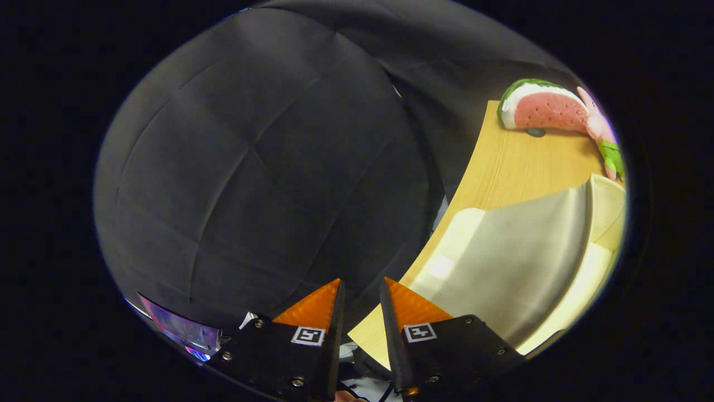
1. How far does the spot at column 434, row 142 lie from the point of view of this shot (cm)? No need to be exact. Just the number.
76
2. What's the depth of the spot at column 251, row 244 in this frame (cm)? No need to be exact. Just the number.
46
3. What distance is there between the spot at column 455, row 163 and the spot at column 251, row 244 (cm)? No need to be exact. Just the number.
94
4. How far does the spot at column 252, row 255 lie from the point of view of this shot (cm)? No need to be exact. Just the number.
47
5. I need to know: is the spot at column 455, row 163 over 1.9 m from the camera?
No
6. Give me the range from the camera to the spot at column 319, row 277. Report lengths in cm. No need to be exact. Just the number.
64
